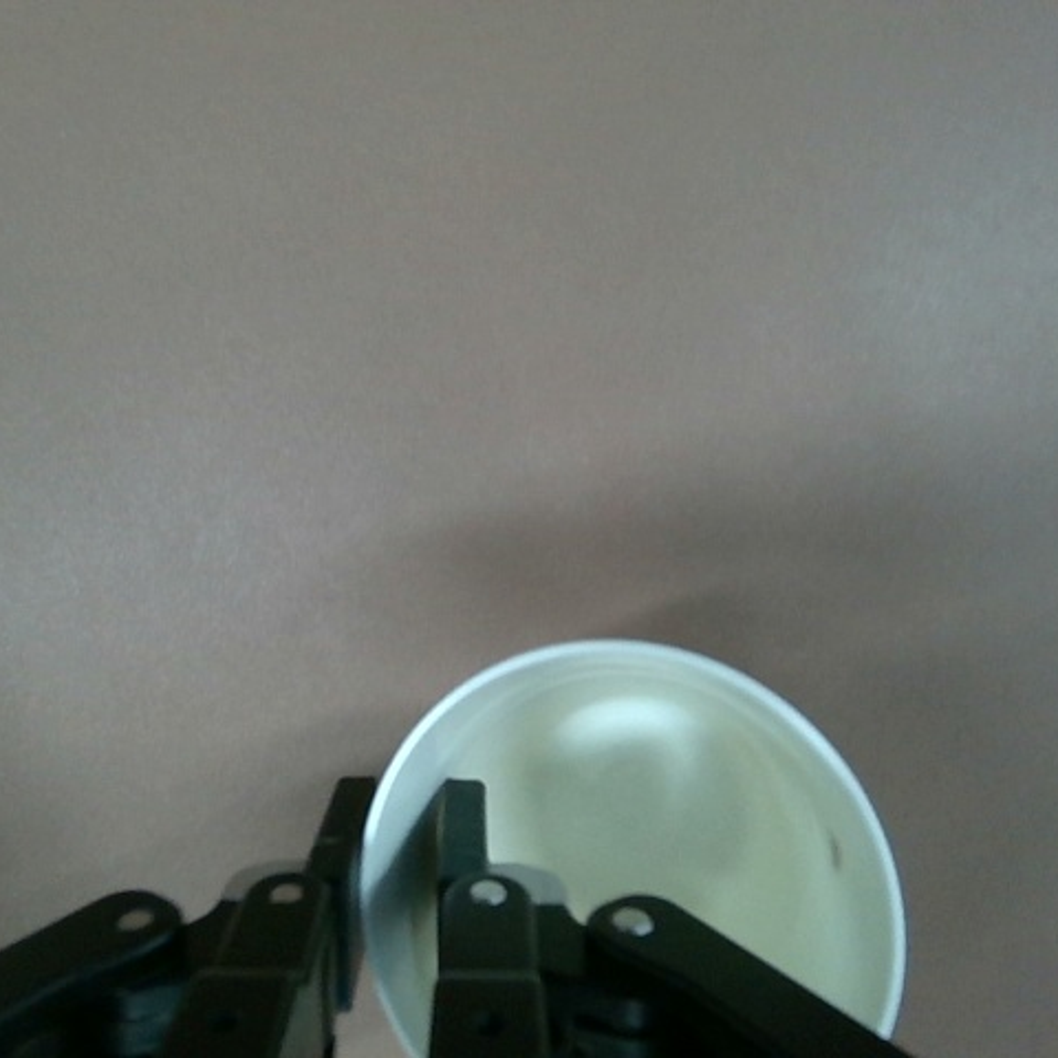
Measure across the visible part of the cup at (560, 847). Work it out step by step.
Physical span: about 8.6 cm
Edges: (361, 855), (885, 835)
Span in the image = sqrt((885 - 361)^2 + (855 - 835)^2) = 524 px
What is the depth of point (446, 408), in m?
0.212
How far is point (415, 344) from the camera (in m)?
0.212
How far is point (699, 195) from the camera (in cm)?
21.1
